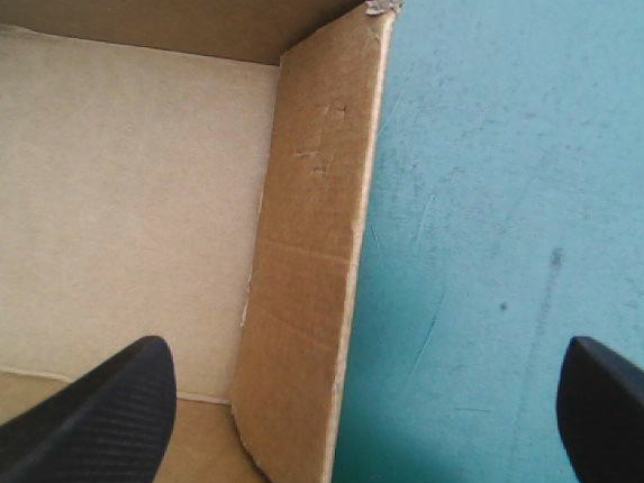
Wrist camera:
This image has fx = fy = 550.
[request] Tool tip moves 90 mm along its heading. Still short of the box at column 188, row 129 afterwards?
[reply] yes
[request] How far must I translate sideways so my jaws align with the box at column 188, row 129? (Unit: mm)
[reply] Looks like 91 mm left.
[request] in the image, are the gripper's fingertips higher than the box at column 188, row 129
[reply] No.
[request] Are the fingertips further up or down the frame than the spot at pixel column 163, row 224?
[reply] In the frame, the fingertips appear further down.
